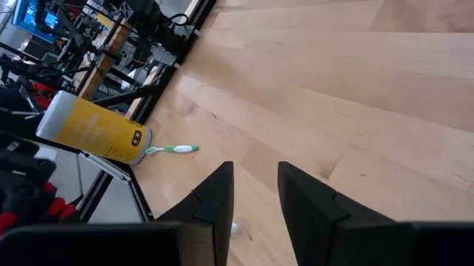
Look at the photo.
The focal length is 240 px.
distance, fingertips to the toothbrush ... 38.9 cm
